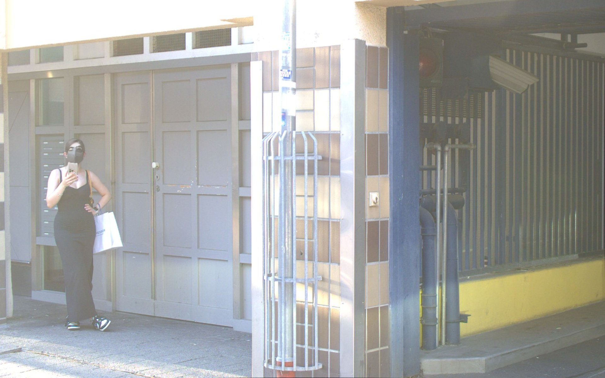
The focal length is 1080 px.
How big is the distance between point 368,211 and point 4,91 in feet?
13.6

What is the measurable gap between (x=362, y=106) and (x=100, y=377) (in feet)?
8.53

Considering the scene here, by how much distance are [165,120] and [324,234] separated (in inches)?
135

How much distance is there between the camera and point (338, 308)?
20.5 feet

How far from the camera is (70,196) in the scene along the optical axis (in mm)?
8731

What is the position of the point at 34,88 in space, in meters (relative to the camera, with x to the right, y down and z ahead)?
(-2.64, -0.95, 10.71)

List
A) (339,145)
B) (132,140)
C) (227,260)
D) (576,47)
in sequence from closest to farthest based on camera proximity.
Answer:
(339,145) → (576,47) → (227,260) → (132,140)

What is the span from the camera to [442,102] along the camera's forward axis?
7.49 metres

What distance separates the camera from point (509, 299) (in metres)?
7.99

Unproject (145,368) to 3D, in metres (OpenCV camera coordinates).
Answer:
(-1.07, 1.25, 7.42)

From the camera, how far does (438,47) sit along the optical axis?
705 centimetres

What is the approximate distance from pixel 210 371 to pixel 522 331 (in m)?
2.43

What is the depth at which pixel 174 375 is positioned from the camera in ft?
23.7

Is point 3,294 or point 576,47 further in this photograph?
point 3,294

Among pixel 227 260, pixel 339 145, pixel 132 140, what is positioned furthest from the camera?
pixel 132 140

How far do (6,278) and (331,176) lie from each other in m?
3.98

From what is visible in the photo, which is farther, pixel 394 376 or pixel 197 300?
pixel 197 300

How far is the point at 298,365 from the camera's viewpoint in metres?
6.28

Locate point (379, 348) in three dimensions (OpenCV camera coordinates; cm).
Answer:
(46, 95, 630)

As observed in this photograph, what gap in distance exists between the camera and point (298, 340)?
624 cm

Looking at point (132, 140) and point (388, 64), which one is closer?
point (388, 64)

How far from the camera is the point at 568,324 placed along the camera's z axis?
8.40m

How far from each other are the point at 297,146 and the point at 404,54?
858 mm
